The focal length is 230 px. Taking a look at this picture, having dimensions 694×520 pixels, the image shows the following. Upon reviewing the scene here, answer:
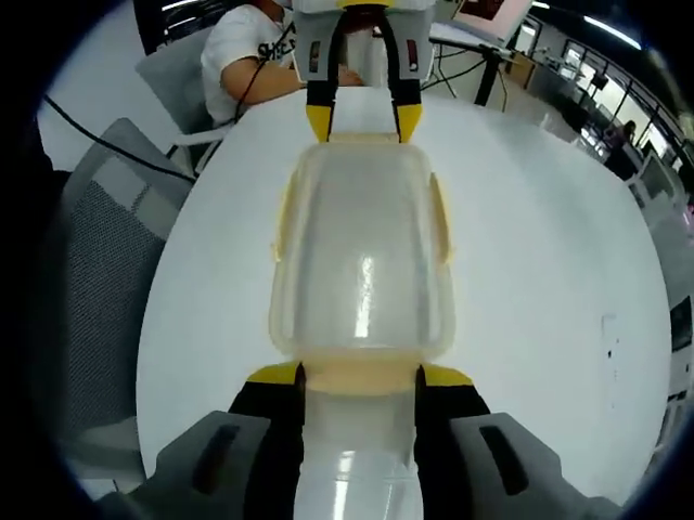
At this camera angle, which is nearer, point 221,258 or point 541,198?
point 221,258

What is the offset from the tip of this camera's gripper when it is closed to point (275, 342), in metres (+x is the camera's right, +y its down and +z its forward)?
(-0.075, 0.009, 0.041)

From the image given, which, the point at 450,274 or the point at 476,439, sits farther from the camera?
the point at 450,274

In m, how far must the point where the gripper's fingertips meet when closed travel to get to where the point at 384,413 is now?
0.062

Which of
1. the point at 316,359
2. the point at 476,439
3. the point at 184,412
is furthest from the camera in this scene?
the point at 184,412

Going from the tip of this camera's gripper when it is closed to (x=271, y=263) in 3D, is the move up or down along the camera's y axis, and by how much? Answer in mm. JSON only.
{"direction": "up", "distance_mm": 55}

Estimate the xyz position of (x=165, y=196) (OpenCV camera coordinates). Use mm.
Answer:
(-261, -92, 226)

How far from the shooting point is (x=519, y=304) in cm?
17.9

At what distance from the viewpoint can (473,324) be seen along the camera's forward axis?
0.174 meters

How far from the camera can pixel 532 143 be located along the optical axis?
1.005 feet

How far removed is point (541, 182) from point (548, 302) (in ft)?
0.667

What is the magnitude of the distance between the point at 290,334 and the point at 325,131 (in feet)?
0.548

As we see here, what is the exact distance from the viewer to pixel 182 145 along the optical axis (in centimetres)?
46.7

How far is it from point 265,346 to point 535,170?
0.436 m

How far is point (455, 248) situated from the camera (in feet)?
0.670

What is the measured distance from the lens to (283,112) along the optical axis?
32.1 cm

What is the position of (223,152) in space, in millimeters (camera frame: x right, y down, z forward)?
(-201, -170, 281)

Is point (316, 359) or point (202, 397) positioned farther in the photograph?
point (202, 397)

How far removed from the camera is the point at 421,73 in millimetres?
119

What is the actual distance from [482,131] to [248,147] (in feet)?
1.227

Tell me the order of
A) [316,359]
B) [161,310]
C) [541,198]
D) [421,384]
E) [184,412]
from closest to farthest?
[421,384] → [316,359] → [184,412] → [161,310] → [541,198]

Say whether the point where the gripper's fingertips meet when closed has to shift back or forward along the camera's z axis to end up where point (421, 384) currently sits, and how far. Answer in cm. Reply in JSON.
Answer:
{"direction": "back", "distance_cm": 3.9}

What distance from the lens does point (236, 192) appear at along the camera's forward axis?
24.0 centimetres

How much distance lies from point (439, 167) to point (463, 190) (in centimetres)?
4.2

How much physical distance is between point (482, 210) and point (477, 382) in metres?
0.178

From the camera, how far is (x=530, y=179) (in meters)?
0.256

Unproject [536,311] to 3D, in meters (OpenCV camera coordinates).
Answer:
(0.182, 0.049, 0.176)
